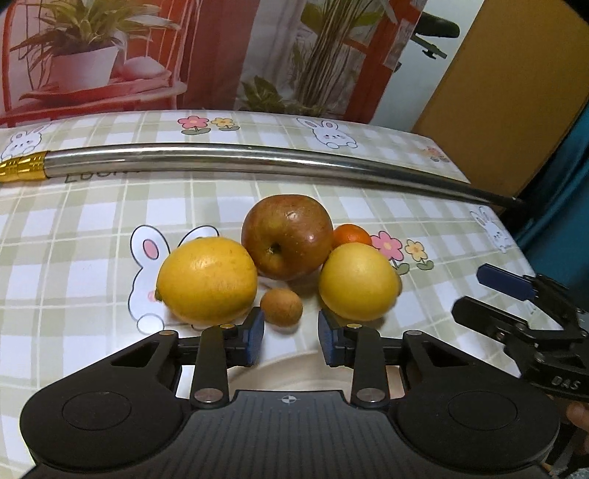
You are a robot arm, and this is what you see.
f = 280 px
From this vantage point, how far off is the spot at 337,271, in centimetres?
18.6 centimetres
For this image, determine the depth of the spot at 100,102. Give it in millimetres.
402 millimetres
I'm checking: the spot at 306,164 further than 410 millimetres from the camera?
nope
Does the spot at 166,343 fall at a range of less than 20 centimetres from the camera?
yep
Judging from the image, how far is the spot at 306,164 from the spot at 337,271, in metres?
0.148 metres
